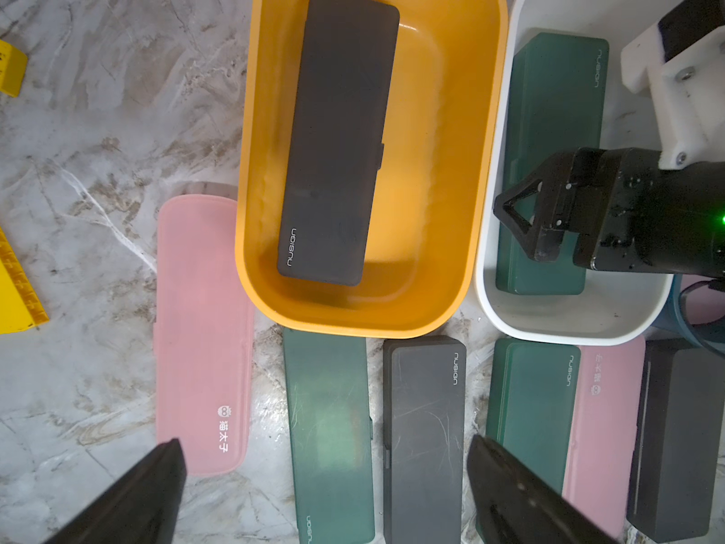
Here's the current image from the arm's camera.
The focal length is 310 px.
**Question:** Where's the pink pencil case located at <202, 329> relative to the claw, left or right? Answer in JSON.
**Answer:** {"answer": "left"}

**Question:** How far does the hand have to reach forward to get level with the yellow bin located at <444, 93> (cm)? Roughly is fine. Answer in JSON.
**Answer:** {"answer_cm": 23}

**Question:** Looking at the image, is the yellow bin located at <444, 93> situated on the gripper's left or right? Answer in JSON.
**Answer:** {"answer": "right"}

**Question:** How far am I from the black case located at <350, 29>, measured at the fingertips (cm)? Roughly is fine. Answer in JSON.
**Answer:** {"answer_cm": 25}

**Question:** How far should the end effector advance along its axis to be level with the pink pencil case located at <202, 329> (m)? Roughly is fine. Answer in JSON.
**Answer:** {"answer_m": 0.14}

